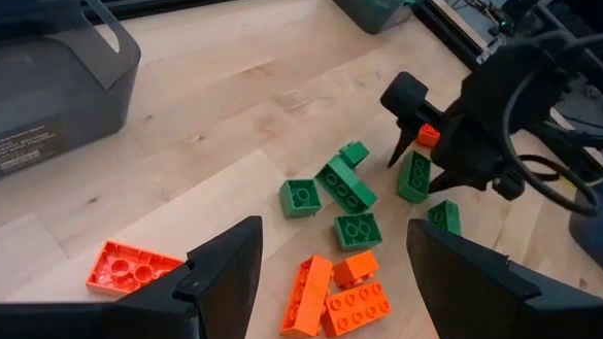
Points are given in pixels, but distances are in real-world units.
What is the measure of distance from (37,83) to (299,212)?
265mm

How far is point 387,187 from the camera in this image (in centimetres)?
41.6

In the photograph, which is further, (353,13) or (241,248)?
(353,13)

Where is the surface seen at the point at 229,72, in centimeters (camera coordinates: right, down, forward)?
(-8.6, -11.5, 40.1)

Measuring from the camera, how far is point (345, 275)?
30.2 centimetres

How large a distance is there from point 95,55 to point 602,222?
2.331 ft

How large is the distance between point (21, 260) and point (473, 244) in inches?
11.19

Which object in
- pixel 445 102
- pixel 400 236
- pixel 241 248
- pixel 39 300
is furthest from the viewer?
pixel 445 102

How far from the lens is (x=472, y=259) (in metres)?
0.074

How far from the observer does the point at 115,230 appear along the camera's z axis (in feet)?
0.866

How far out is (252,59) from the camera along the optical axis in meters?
0.429

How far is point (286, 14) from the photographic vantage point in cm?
51.0

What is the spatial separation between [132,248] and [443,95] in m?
0.548

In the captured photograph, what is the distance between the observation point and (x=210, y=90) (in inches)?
14.80

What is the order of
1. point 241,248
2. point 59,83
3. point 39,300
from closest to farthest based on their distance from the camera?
point 241,248, point 39,300, point 59,83

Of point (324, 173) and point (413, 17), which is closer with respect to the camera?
point (324, 173)

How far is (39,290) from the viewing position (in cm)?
22.5

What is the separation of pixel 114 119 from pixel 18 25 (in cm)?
12.7

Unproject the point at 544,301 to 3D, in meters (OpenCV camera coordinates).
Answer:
(0.042, 0.023, 0.056)

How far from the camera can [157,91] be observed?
34.6 centimetres

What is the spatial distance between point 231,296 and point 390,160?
1.288 feet

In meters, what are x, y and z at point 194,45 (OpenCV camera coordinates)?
(-0.127, -0.146, 0.399)
